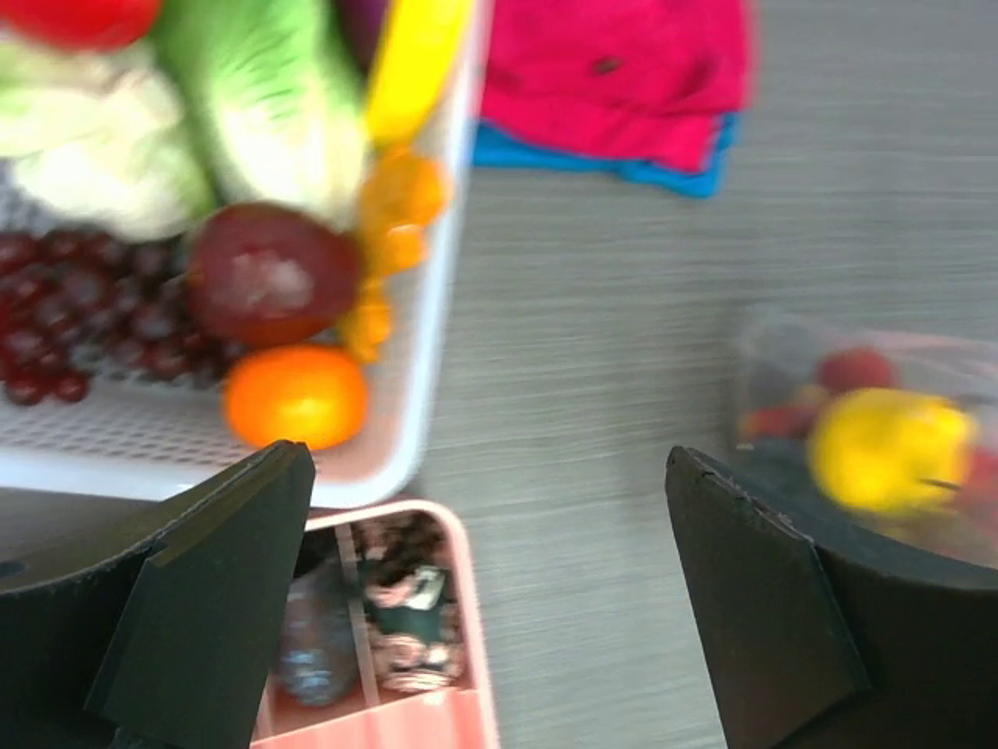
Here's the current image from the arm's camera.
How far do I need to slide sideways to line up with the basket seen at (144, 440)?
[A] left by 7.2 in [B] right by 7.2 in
[A] left by 7.2 in
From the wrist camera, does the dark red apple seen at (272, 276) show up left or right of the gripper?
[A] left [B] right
[A] left
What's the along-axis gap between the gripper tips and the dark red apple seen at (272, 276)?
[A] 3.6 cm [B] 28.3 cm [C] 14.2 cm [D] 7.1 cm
[C] 14.2 cm
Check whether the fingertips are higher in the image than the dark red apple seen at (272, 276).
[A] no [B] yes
[A] no
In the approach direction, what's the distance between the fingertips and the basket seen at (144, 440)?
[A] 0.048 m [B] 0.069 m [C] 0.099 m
[C] 0.099 m
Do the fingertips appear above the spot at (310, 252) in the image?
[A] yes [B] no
[B] no
